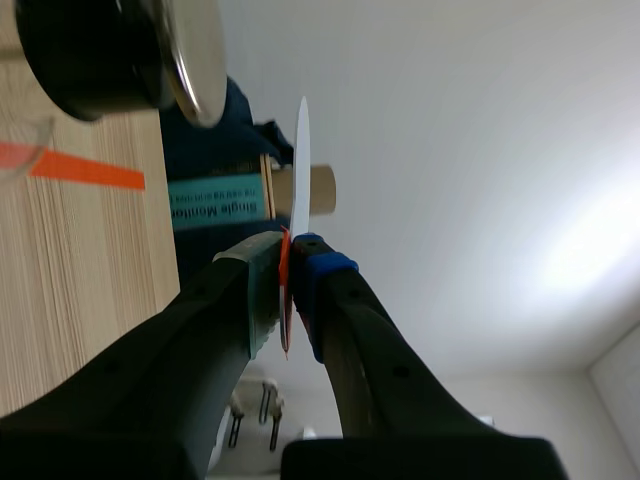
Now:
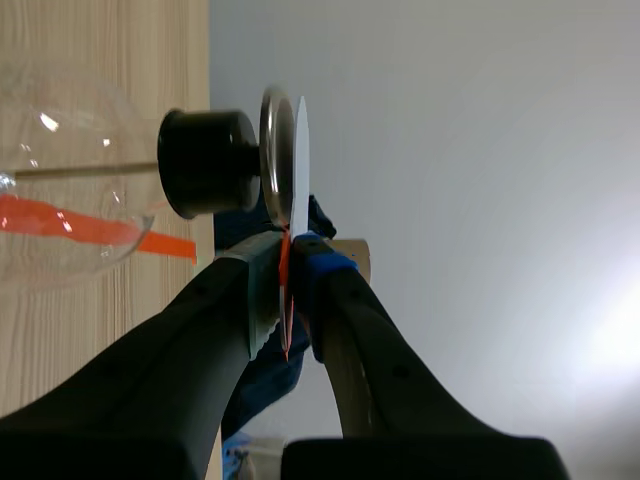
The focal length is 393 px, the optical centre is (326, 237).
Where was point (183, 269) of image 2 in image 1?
[130, 202]
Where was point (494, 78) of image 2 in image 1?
out of view
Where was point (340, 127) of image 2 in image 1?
[301, 44]
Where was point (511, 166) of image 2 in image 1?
[481, 86]
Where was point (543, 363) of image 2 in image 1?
[504, 282]
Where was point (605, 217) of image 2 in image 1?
[570, 138]
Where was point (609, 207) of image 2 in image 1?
[575, 128]
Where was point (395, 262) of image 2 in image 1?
[363, 190]
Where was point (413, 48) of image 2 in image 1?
out of view
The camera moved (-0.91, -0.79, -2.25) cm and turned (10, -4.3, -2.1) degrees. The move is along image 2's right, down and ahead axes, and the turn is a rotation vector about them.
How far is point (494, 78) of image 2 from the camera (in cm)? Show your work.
Match in image 1: out of view, so can't triangulate
Estimated depth ≈ 91.9 cm
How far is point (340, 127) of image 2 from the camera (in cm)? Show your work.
Match in image 1: (301, 44)
Lens distortion: small
Without the rotation = (301, 44) rotated by (-10, 4.3, 2.1) degrees = (337, 123)
Shift in y = 123 - 127 = -4 px, too small to triangulate
Estimated depth ≈ 99.7 cm
